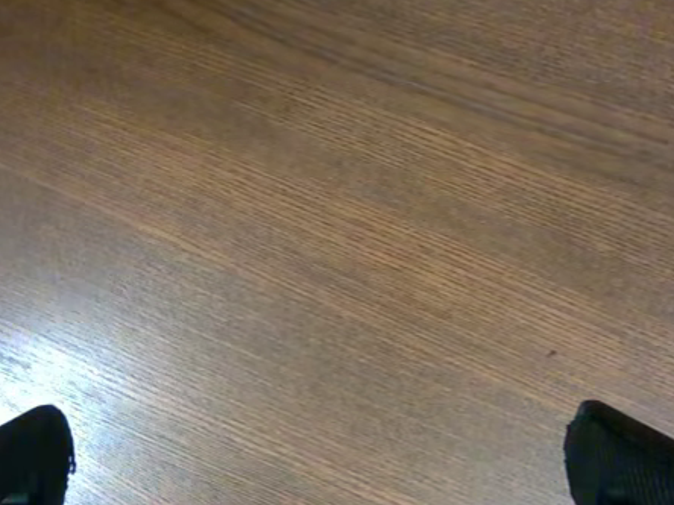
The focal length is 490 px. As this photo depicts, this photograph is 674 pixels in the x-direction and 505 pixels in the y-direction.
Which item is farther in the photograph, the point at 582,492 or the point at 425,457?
the point at 425,457

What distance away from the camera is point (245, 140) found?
0.238 m

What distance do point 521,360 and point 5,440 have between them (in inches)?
7.66

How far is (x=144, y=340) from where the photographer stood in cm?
23.8

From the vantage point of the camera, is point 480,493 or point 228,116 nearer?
point 480,493

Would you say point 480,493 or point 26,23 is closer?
point 480,493

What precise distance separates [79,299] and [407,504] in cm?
18.5

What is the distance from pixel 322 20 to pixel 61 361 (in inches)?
8.32

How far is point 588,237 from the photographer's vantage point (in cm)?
21.6

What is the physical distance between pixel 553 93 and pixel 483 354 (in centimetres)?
12.1

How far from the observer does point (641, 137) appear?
21.6 centimetres

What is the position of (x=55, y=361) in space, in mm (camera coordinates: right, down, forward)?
(-141, 55, 242)

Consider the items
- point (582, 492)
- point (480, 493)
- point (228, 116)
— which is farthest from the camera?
point (228, 116)

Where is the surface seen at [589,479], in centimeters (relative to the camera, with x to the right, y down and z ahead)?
(4.6, 4.2, 8.9)

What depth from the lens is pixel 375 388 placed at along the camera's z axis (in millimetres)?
223

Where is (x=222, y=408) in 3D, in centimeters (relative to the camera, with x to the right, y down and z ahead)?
(-5.4, 7.4, 23.1)

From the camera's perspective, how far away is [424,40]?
23.0 cm

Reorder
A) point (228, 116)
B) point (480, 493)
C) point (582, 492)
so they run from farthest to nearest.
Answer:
point (228, 116)
point (480, 493)
point (582, 492)

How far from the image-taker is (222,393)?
0.231 meters

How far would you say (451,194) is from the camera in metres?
0.224

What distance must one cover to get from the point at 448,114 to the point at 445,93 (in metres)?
0.010

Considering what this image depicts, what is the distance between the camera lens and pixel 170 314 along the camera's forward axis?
0.237 meters

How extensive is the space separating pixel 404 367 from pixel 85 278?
162mm
